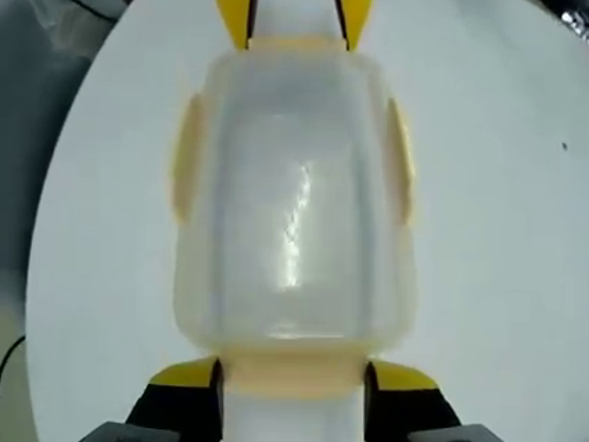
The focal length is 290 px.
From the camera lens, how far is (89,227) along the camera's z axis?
19.5 cm

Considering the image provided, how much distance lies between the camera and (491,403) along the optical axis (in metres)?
0.162

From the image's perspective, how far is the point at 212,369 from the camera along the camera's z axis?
9.4 centimetres

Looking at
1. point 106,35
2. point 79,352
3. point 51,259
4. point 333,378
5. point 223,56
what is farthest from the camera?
point 106,35

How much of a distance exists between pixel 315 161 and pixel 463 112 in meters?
0.175

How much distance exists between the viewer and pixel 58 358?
162 millimetres

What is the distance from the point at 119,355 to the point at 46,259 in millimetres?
112

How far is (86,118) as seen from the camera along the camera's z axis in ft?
0.747

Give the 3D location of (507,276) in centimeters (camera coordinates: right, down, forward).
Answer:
(17.7, 4.4, 19.3)

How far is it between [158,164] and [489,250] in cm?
27.4

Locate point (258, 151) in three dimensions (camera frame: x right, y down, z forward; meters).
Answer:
(-0.024, -0.046, 0.190)

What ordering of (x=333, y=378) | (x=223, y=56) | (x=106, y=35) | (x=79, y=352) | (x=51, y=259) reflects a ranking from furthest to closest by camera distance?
(x=106, y=35) → (x=223, y=56) → (x=51, y=259) → (x=79, y=352) → (x=333, y=378)

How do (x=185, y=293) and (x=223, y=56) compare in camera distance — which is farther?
(x=223, y=56)

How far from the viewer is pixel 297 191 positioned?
178 millimetres

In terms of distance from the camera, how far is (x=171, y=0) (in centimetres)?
29.0

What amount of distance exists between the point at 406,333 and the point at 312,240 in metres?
0.094

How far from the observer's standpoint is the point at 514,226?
0.677 ft

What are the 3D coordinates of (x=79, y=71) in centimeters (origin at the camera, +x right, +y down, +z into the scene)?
(-28.7, -20.7, 27.8)

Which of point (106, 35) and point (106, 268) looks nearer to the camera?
point (106, 268)

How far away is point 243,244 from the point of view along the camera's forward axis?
166mm

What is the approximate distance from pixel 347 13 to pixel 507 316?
0.250 m

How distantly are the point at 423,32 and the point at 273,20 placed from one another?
0.584 ft

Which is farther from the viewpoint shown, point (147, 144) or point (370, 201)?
point (147, 144)
